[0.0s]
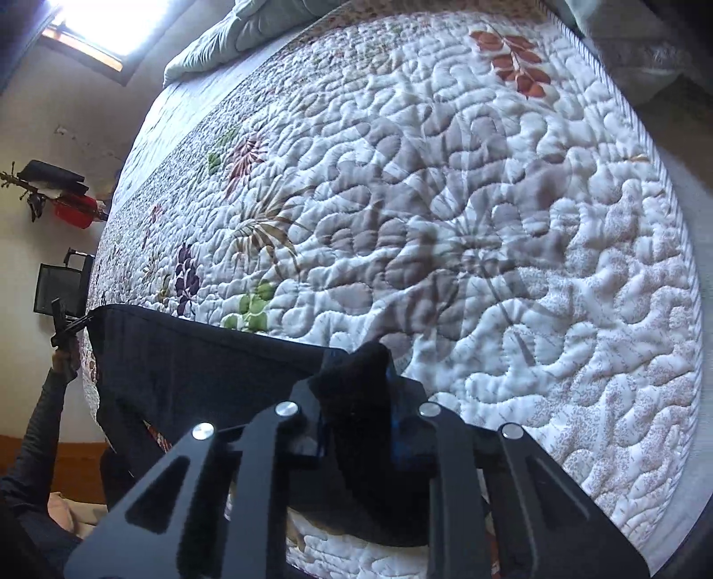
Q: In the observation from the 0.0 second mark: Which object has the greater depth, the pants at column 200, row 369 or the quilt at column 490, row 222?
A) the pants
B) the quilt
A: A
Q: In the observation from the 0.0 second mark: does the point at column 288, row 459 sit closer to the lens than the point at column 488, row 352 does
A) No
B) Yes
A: B
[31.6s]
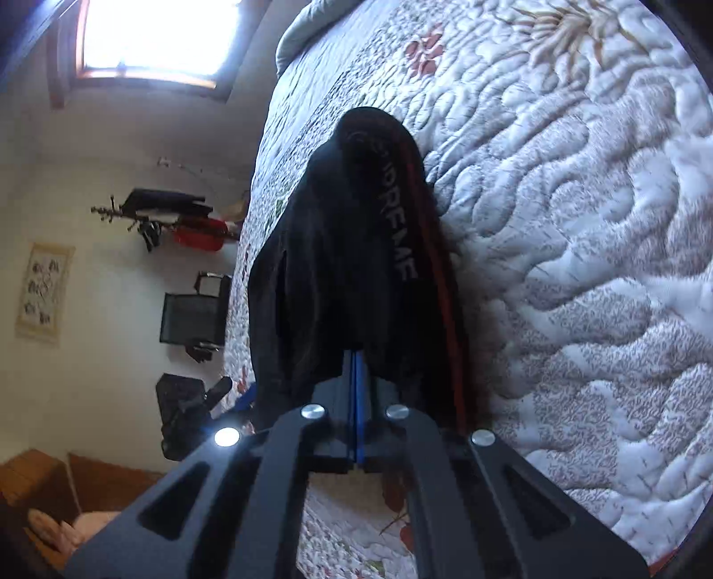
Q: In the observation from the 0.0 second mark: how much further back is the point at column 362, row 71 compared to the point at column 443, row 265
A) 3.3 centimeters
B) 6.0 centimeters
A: B
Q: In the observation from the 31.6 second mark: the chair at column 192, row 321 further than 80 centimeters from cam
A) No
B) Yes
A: B
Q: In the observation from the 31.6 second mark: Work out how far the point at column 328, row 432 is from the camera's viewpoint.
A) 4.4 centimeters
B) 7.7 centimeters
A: B
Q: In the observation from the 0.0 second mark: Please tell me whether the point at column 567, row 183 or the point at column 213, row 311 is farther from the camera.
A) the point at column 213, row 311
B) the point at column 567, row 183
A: A
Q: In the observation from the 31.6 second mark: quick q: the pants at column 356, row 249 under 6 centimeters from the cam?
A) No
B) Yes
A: A
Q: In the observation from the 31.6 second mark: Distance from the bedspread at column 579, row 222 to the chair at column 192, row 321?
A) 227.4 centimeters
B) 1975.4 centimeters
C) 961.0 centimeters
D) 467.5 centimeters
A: A
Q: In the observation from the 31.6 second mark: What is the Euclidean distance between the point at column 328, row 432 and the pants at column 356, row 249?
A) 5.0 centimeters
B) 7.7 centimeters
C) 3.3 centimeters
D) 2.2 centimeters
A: B
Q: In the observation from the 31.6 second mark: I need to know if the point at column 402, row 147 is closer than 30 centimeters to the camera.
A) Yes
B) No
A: A
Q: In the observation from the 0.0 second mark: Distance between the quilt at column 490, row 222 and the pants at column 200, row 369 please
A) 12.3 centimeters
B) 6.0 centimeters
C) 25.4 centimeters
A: C
